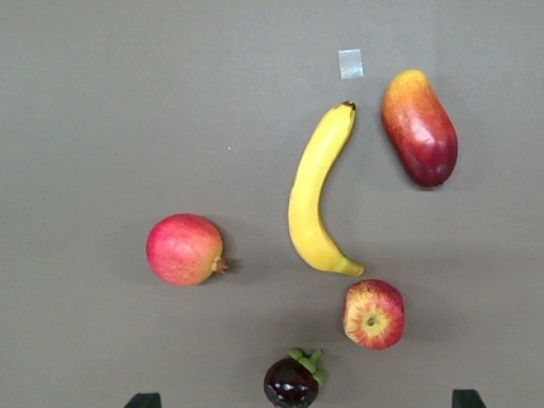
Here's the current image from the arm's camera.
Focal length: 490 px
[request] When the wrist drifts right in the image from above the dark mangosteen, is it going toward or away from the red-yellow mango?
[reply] toward
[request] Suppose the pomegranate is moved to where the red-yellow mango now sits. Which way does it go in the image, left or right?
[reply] right
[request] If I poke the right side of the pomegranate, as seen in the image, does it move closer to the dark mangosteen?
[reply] no
